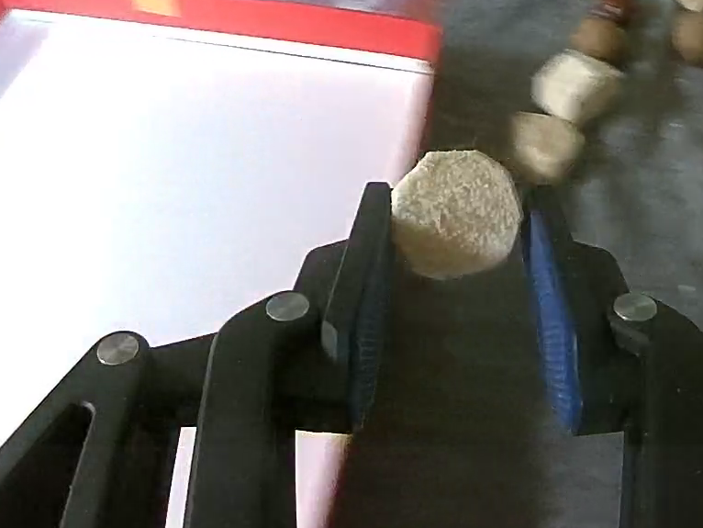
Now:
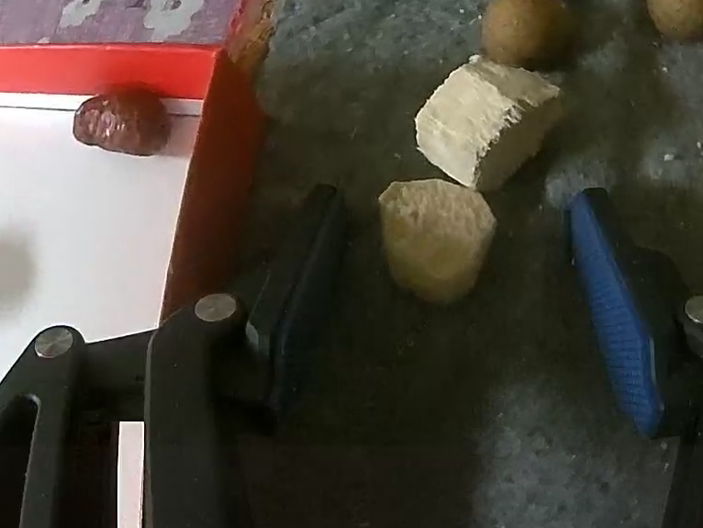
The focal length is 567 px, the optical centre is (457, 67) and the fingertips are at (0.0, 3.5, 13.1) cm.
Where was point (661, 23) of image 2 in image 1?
[682, 52]
